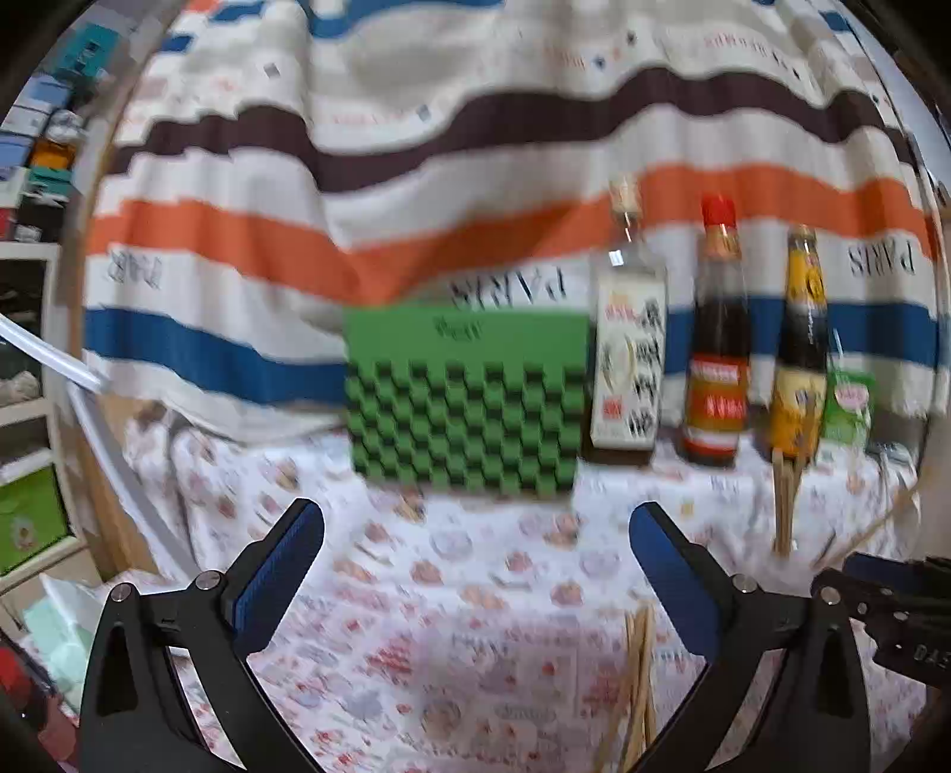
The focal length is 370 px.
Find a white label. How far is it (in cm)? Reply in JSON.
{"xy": [632, 304], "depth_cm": 26.9}
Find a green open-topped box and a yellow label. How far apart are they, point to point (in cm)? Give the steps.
Green open-topped box: at (474, 401), depth ≈ 25.0 cm
Yellow label: at (784, 417), depth ≈ 26.1 cm
Gap across the image ≈ 30.5 cm
Depth gap = 26.1 - 25.0 = 1.1 cm
Total distance = √(gap across the image² + depth gap²) = √(30.5² + 1.1²) = 30.5 cm
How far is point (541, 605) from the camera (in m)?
0.301
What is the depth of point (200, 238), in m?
0.278
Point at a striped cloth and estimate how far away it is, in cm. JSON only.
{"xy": [305, 162], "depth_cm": 28.1}
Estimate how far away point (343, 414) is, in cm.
37.2
